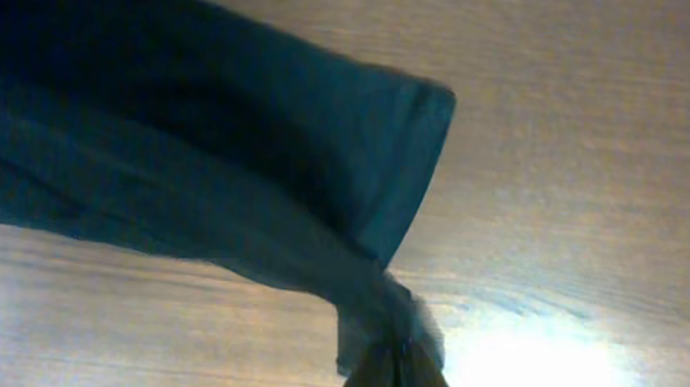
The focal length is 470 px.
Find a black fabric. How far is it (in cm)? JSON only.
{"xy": [159, 131], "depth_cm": 33.2}
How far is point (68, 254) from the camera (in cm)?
34.9
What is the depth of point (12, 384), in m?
0.352
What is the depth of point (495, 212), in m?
0.358
